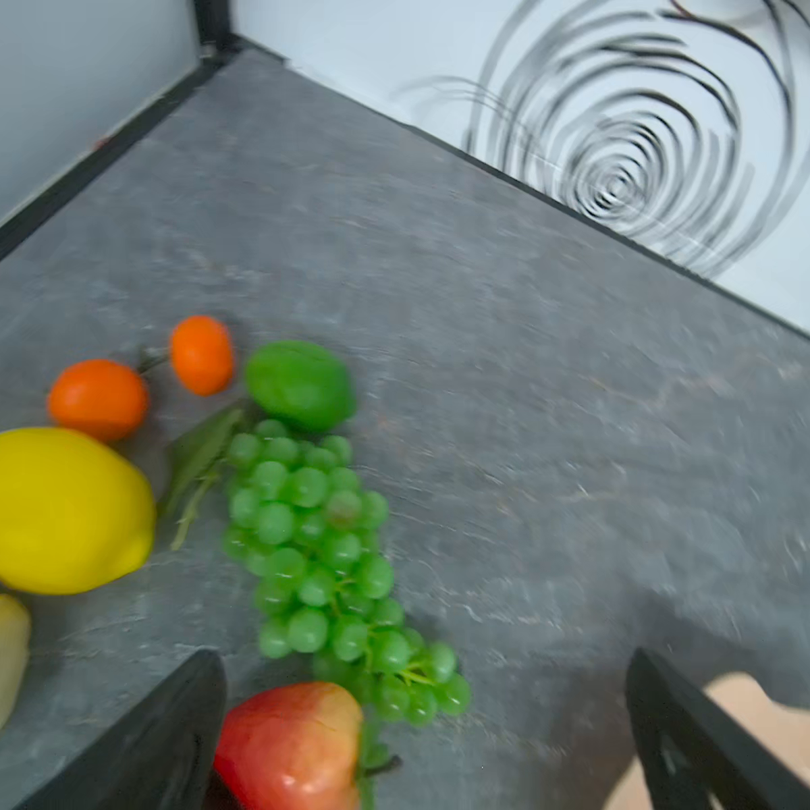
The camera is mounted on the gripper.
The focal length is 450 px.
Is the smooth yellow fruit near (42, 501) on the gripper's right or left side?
For the smooth yellow fruit near (42, 501), it's left.

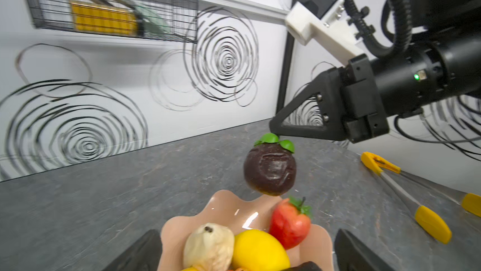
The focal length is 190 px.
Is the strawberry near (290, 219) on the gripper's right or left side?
For the strawberry near (290, 219), it's right.

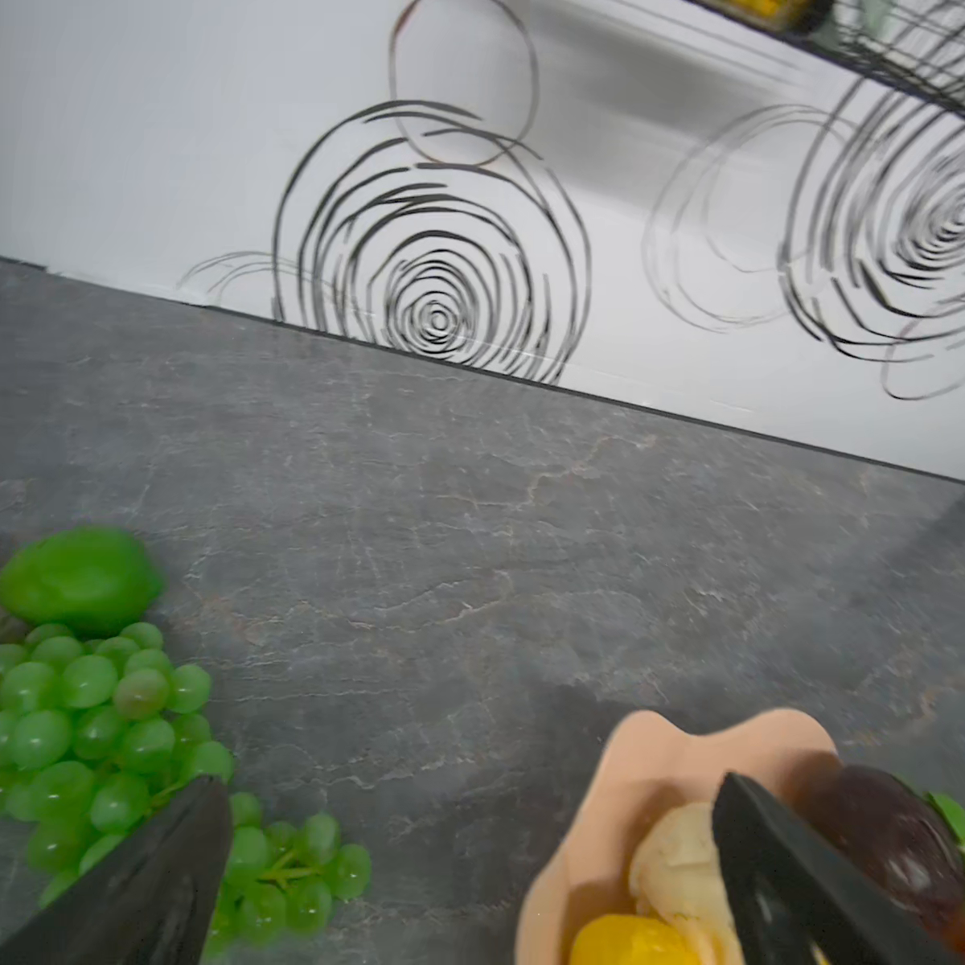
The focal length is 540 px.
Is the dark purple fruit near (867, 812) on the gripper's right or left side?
For the dark purple fruit near (867, 812), it's right.

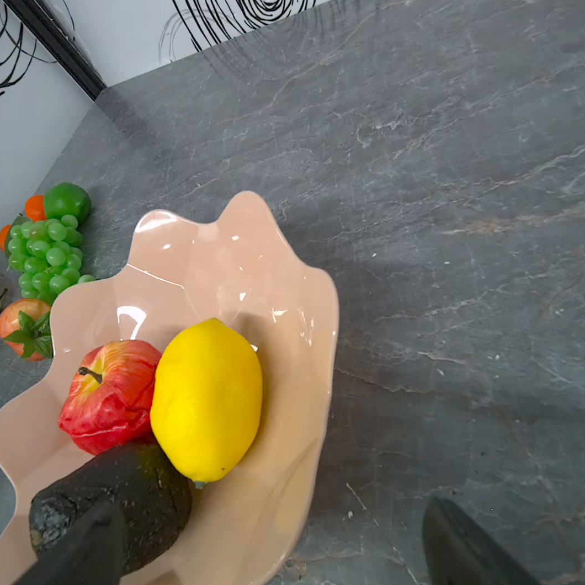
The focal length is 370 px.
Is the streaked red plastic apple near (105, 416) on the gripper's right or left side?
For the streaked red plastic apple near (105, 416), it's left.

